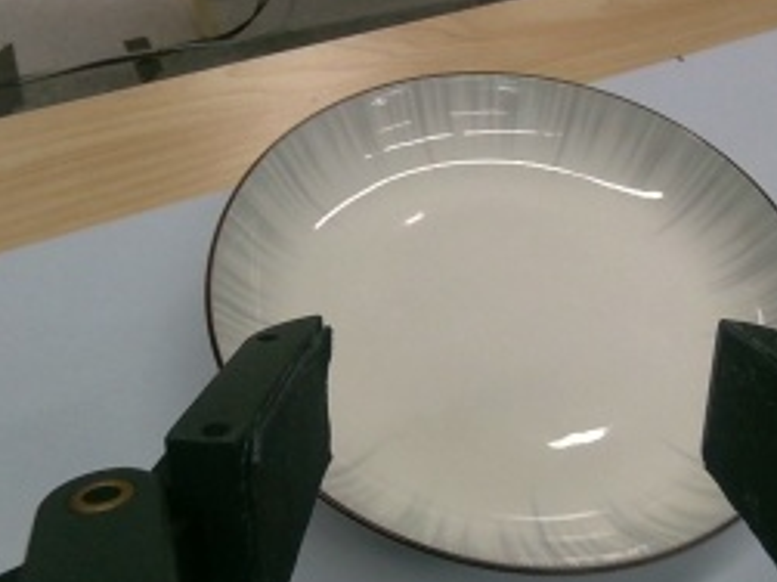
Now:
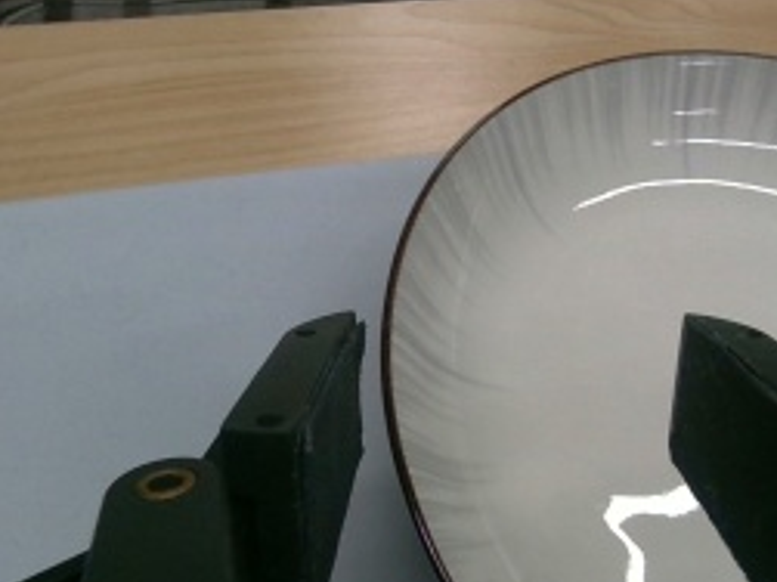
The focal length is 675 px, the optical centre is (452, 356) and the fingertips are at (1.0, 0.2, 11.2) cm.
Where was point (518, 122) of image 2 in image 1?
[292, 151]
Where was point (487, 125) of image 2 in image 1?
[267, 158]
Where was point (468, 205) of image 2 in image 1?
[268, 217]
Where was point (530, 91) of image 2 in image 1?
[297, 128]
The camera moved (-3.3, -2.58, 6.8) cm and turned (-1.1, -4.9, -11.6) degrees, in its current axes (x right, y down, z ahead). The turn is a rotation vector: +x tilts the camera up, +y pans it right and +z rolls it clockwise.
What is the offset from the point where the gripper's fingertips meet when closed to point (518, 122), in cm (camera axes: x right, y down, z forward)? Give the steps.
In image 1: (292, 151)
Lens distortion: small
Without the rotation = (292, 151) rotated by (1.1, 4.9, 11.6) degrees = (396, 118)
Shift in x = 396 - 518 = -122 px
Pixels from centre = 396 - 452 = -56 px
Depth = (focal length * move right - pixels from centre * move ahead) / shift = (675 * (-3.3) - (-56) * 6.8) / (-122) = (-2227.5 - (-380.8)) / (-122) = -1846.7 / (-122) = 15.1 cm
Right of the camera = (x - centre x) * depth / focal length = (518 - 452) * 15.1 / 675 = 1.5 cm
Down from the camera = (y - centre y) * depth / focal length = (122 - 356) * 15.1 / 675 = -5.2 cm
Offset = (right, down, depth) - fingertips = (1.5, -5.2, 15.1) - (1.0, 0.2, 11.2) = (0.5, -5.4, 3.9) cm
Between the fingers? no
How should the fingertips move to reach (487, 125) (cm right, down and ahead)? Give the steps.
In image 1: (267, 158)
Lens distortion: small
Without the rotation = (267, 158) rotated by (1.1, 4.9, 11.6) degrees = (370, 120)
Shift in x = 370 - 487 = -117 px
Pixels from centre = 370 - 452 = -82 px
Depth = (focal length * move right - pixels from centre * move ahead) / shift = (675 * (-3.3) - (-82) * 6.8) / (-117) = (-2227.5 - (-557.6)) / (-117) = -1669.9 / (-117) = 14.3 cm
Right of the camera = (x - centre x) * depth / focal length = (487 - 452) * 14.3 / 675 = 0.7 cm
Down from the camera = (y - centre y) * depth / focal length = (125 - 356) * 14.3 / 675 = -4.9 cm
Offset = (right, down, depth) - fingertips = (0.7, -4.9, 14.3) - (1.0, 0.2, 11.2) = (-0.3, -5.1, 3.1) cm
Between the fingers? no
